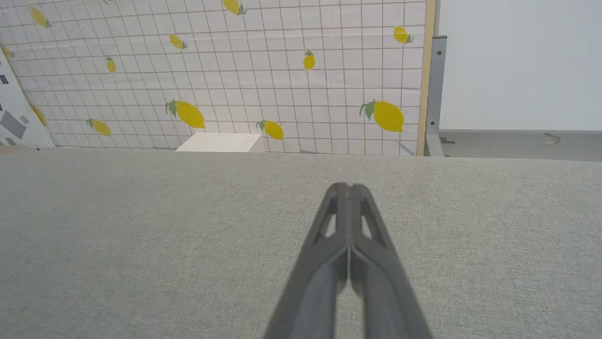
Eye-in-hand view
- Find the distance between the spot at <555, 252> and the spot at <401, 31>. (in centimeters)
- 66.9 centimeters
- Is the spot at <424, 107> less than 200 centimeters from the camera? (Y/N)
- Y
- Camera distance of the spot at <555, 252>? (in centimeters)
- 26.9 centimeters
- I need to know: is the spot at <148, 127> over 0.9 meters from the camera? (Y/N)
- Y
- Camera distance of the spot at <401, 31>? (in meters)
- 0.803 meters
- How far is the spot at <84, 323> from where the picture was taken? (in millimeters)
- 277 millimeters
